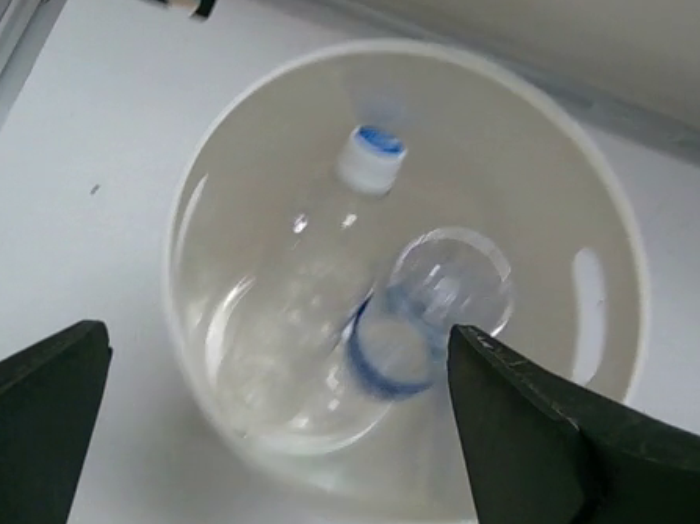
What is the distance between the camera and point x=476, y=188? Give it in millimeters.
317
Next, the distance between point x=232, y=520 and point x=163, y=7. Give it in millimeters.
419
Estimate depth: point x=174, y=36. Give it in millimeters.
512
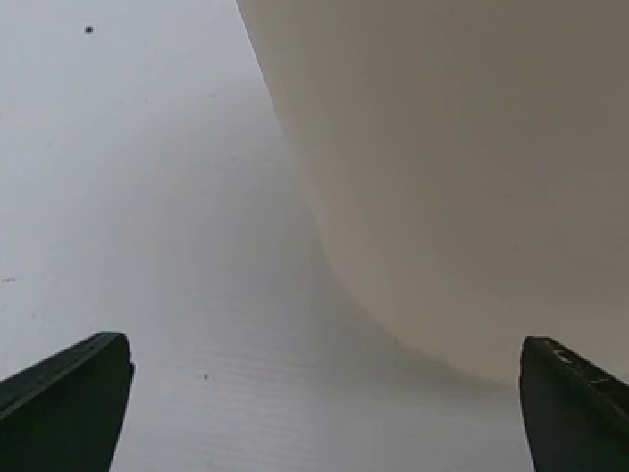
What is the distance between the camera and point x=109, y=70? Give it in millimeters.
311
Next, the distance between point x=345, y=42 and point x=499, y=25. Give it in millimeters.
27
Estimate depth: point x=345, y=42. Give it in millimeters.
113
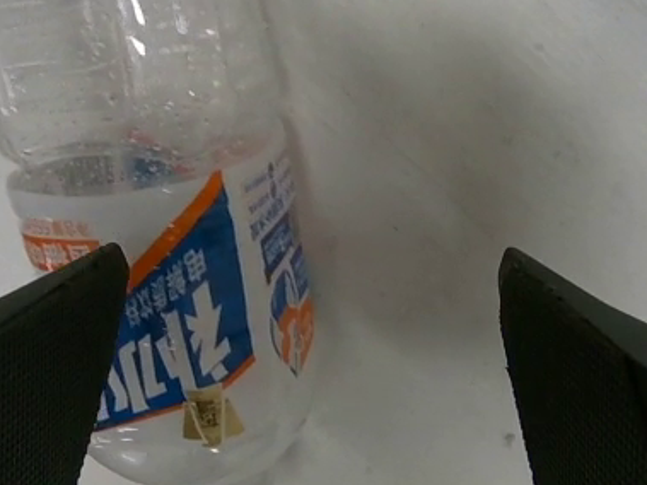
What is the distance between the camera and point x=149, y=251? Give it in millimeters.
156
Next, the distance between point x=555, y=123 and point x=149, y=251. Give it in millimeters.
112
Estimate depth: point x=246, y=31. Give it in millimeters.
190
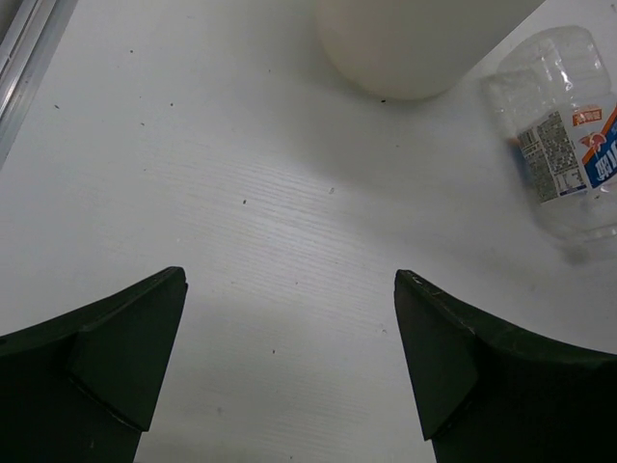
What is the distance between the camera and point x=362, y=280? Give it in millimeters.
312
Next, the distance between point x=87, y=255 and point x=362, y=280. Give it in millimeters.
216
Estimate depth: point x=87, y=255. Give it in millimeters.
287
